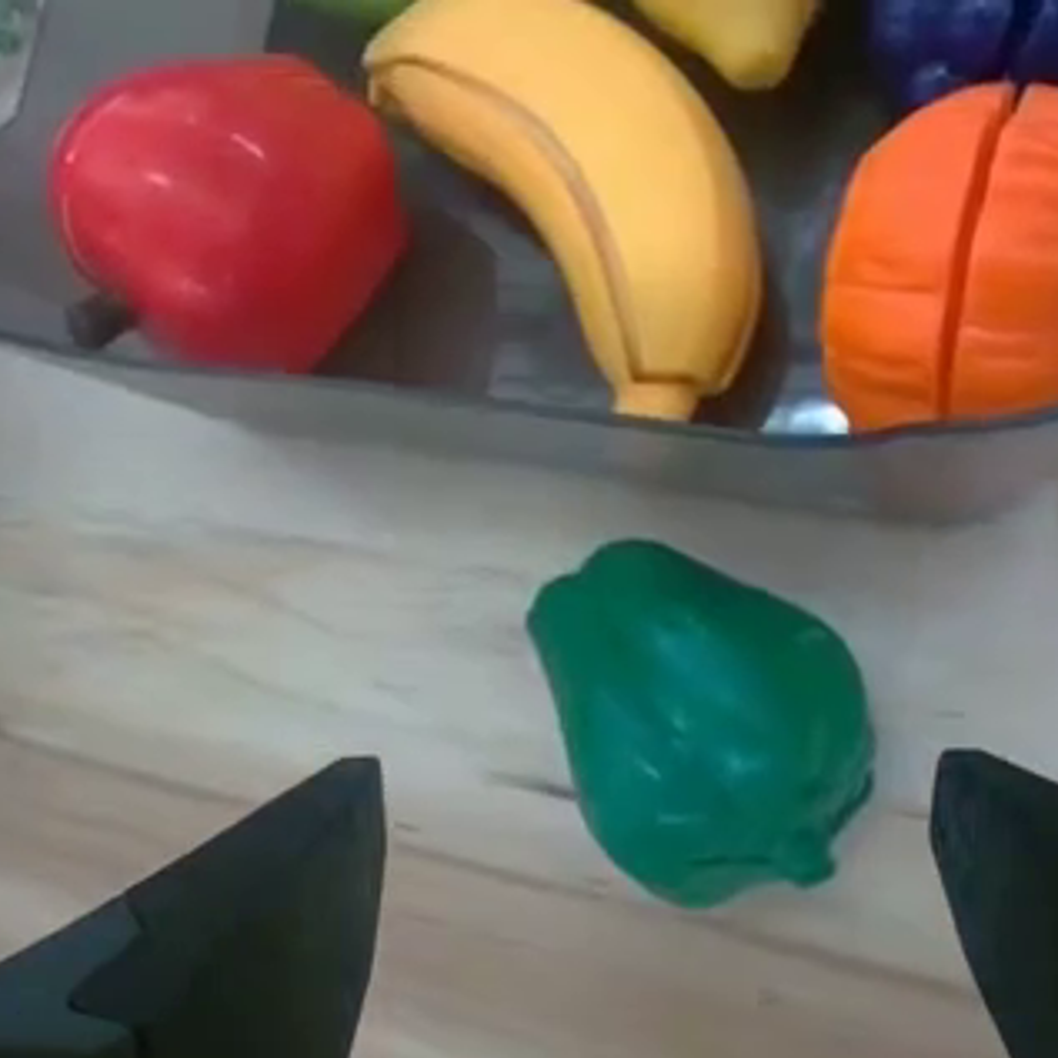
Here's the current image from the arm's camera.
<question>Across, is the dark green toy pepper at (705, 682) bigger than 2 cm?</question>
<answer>yes</answer>
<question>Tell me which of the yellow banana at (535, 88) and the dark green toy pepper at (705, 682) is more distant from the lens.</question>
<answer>the yellow banana</answer>
